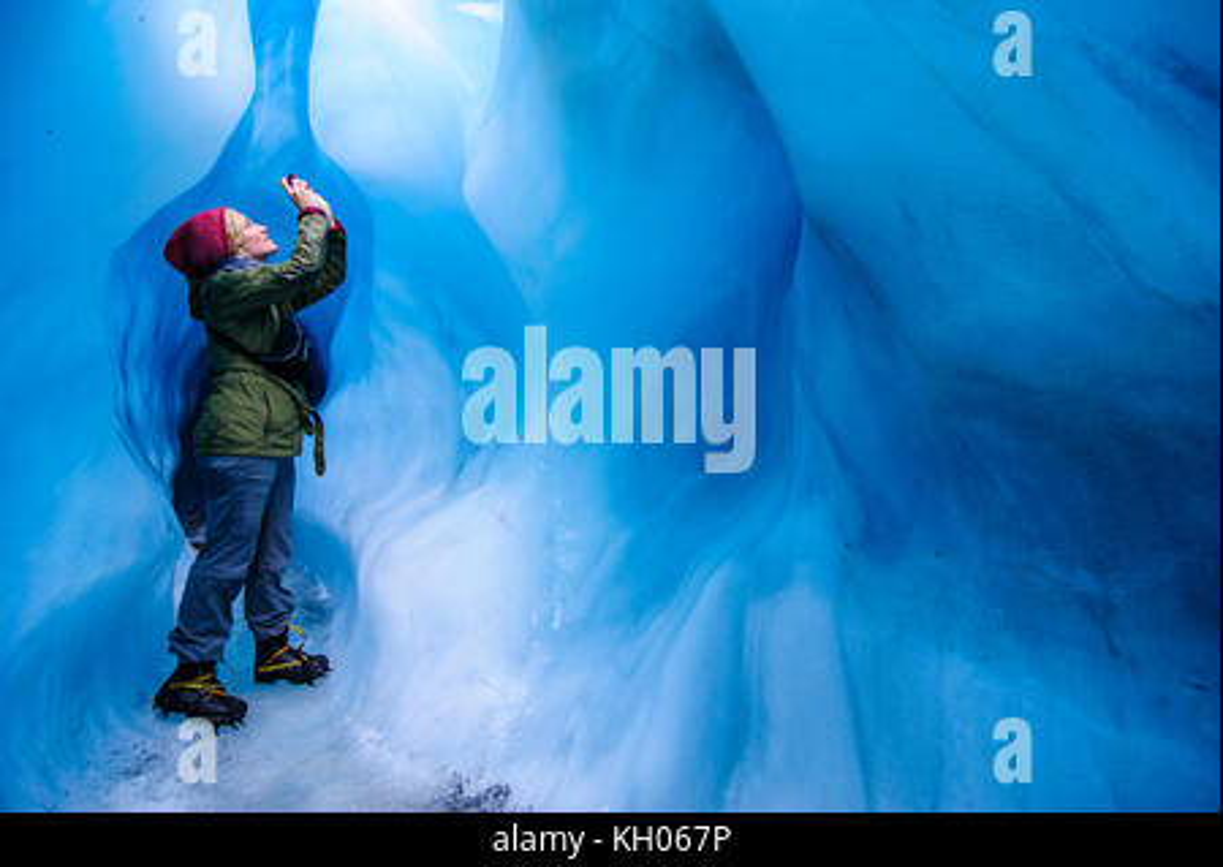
The real width of the dark green jacket is roughly 0.43 m.
Measured along its longest side, the larger of the hiking boot at (199, 697) and the woman is the woman.
The distance between the camera and the dark green jacket comes out to 3.68 m.
The span of the dark green jacket along its longest direction is 0.79 m.
The woman has a width of 0.40 m.
